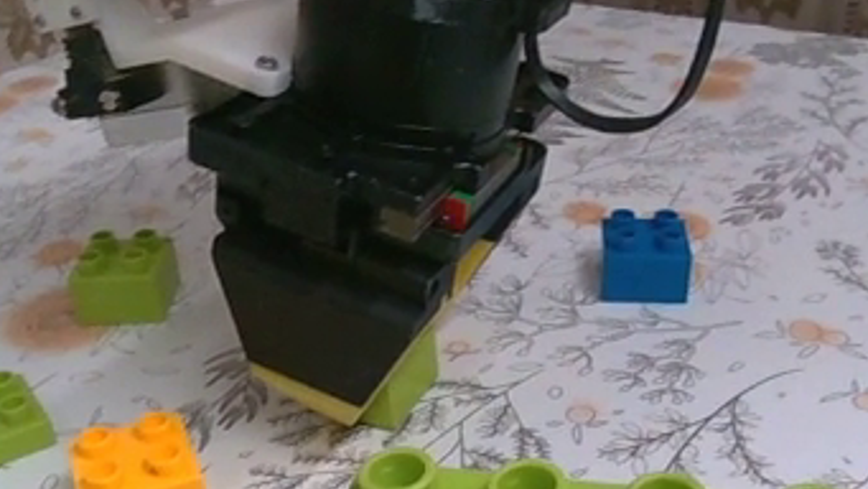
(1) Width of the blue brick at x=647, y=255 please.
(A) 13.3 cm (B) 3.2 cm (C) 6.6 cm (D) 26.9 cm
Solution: B
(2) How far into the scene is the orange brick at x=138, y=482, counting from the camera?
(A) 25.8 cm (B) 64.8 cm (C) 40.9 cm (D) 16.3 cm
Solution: A
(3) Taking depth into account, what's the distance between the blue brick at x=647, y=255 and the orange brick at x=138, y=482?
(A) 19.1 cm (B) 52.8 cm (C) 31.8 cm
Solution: A
